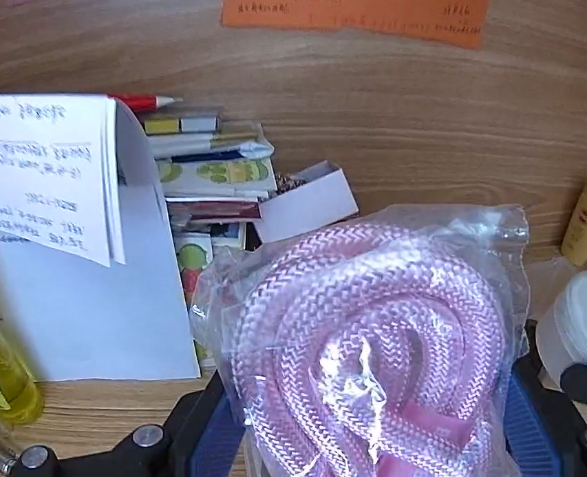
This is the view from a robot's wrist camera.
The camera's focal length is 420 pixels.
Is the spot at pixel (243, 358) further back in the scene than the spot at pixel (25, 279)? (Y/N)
N
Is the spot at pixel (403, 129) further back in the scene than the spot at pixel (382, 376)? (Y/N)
Y
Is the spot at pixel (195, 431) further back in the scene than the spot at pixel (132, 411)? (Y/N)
N
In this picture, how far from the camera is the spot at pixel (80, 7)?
9.8 in
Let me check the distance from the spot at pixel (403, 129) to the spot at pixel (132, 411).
12.0 in
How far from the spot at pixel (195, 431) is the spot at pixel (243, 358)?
0.8 in
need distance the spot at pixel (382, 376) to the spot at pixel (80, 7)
12.4 in
